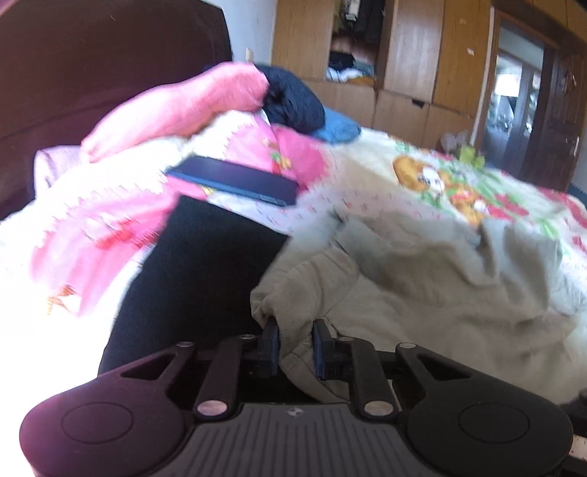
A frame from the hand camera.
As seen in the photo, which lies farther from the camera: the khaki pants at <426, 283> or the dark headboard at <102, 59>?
dark headboard
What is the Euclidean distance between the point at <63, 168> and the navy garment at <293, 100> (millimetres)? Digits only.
573
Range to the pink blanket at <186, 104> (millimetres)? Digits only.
468
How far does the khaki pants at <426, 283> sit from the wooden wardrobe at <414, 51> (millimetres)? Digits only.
2051
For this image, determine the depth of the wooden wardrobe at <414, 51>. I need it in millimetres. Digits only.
1565
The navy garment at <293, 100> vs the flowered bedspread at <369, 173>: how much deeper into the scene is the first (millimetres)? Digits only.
174
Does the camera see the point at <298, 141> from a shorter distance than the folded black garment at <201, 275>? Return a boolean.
false
